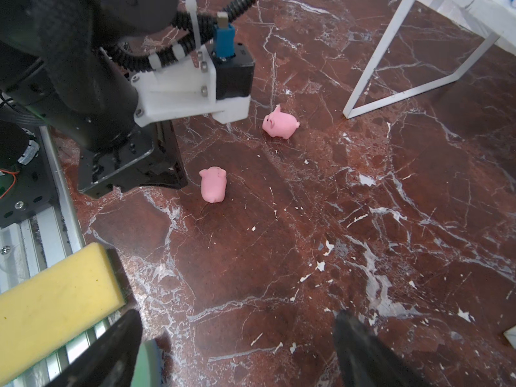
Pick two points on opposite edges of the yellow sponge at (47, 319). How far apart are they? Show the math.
Physical size ≈ 7.2 cm
Endpoints: (25, 281), (62, 345)
Size in pixels = √((62 − 25)² + (345 − 281)²) = 74 px
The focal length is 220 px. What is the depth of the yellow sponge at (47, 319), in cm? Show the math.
Distance = focal length × physical size ÷ size in pixels = 220 × 7.2 ÷ 74 = 21.4 cm
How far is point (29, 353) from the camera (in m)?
0.196
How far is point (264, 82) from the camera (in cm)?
36.0
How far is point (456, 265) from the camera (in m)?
0.239
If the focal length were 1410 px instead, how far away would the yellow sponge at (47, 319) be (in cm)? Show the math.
Distance = focal length × physical size ÷ size in pixels = 1410 × 7.2 ÷ 74 = 137.2 cm
